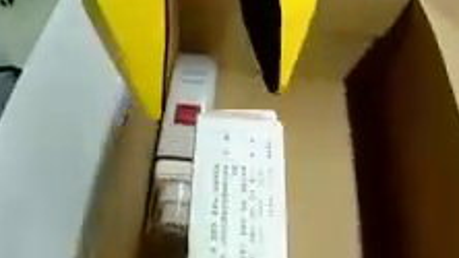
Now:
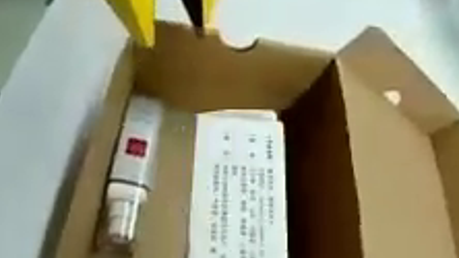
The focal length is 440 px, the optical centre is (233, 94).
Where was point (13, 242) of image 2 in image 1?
[44, 241]
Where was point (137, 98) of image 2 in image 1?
[184, 57]
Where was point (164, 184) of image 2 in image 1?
hidden
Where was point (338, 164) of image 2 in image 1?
[438, 115]
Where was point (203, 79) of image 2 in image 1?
hidden
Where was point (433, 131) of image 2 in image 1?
out of view
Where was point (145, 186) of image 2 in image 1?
hidden
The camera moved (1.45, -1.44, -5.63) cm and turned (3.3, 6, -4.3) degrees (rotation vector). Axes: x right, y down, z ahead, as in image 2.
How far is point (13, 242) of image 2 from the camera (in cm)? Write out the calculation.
Same point in image 1: (44, 241)
Lens distortion: too large to triangulate
Estimated depth: about 26.1 cm
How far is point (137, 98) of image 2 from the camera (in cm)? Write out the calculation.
Same point in image 1: (184, 57)
Lens distortion: small
With the camera's turn undone = (184, 57) rotated by (-3.3, -6, 4.3) degrees = (139, 77)
Parallax in y = 77 - 98 = -21 px
Pixels from centre = 77 - 94 = -17 px
Depth = (focal length * move down - pixels from centre * move ahead) / parallax = (440 * (-1.44) - (-17) * (-5.63)) / (-21) = (-633.6 - 95.71) / (-21) = -729.31 / (-21) = 34.7 cm
